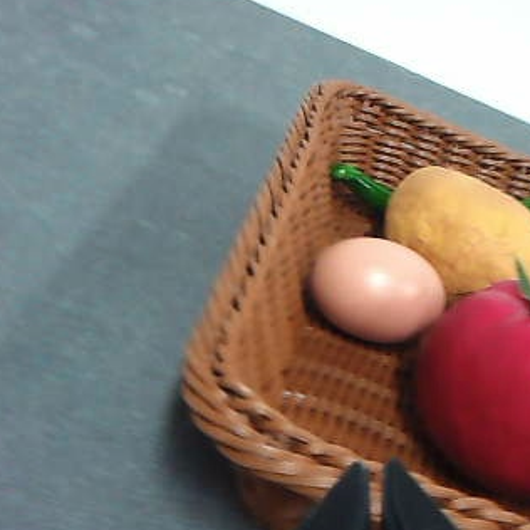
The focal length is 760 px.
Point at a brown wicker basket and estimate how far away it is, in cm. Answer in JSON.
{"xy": [329, 403], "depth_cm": 29.6}
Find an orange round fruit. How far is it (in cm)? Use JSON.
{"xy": [473, 230], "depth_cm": 34.6}
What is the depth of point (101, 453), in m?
0.249
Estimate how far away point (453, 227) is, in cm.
34.7
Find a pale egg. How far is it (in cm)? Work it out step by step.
Location: (376, 287)
Edge pixels: (360, 339), (392, 244)
Apparent span = sqrt((392 - 360)^2 + (339 - 244)^2) = 100 px
True span: about 4.2 cm
Depth = focal length * true span / apparent span = 760 * 4.2 / 100 = 31.9 cm
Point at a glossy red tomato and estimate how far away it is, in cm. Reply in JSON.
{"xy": [527, 391], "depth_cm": 25.2}
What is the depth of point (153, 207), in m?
0.370
